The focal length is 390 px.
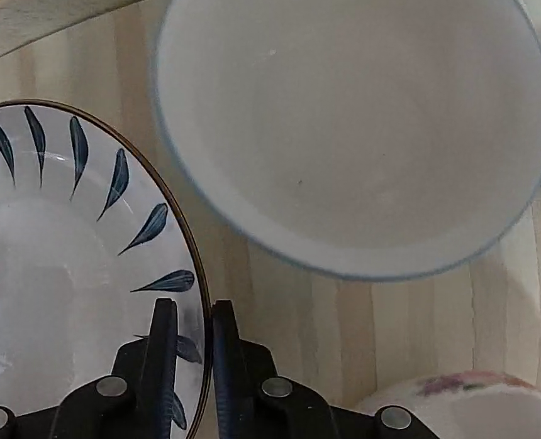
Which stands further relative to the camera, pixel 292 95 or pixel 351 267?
pixel 292 95

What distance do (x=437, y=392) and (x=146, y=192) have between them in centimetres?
13.6

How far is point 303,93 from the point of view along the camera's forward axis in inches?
5.71

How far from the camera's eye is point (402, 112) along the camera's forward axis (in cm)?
14.2

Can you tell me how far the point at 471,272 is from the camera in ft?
0.463

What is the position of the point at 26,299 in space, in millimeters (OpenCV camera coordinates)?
(-94, 33, 130)

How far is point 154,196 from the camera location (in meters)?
0.117

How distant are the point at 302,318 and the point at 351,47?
10.6 cm

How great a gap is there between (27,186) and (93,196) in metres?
0.031

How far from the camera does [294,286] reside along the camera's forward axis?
0.147 metres

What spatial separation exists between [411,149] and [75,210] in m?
0.127

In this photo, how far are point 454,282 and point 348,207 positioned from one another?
0.053 meters

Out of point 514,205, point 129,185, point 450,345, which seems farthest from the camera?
point 450,345

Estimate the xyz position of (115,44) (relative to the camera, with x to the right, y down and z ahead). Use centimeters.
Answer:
(-6.8, -8.1, 15.7)

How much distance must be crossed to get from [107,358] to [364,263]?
0.099 m

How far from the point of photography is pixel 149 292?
0.126 meters

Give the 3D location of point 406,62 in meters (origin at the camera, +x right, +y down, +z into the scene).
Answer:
(0.055, -0.059, 0.137)

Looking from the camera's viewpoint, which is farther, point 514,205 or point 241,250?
point 241,250

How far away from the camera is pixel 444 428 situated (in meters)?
0.137

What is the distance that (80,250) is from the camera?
130mm

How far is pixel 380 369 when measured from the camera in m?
0.143

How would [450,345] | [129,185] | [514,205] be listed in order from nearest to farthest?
[514,205], [129,185], [450,345]
